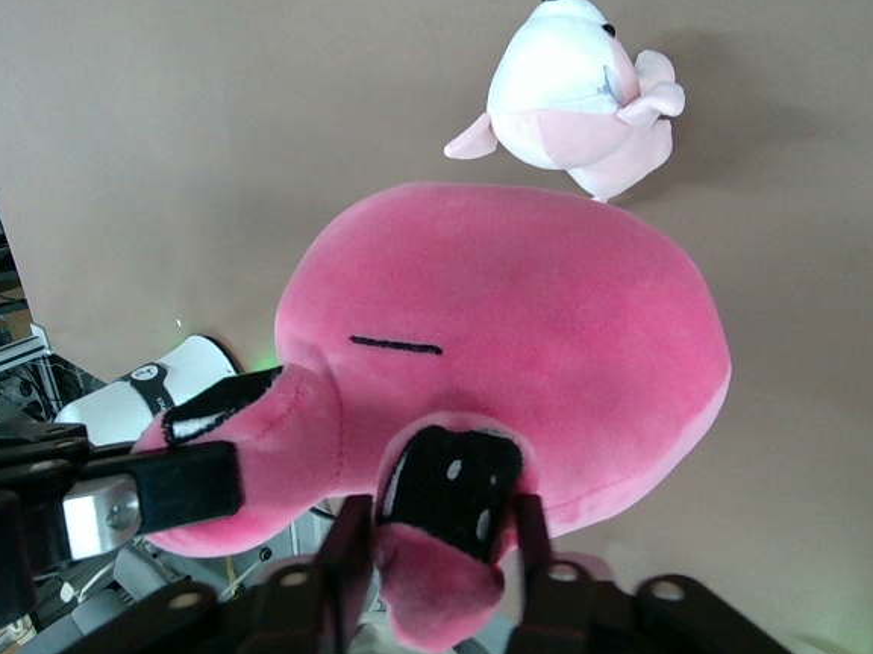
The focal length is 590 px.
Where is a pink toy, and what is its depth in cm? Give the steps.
Position in the image: (487, 342)
Endpoints: (290, 282), (571, 529)
Size in pixels = √((571 - 290)² + (529 - 282)²) = 374 px
Physical size ≈ 13.0 cm
Depth = focal length × physical size / size in pixels = 590 × 13.0 / 374 = 20.5 cm
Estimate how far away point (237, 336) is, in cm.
95.7
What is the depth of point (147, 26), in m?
0.793
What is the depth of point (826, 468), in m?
0.543
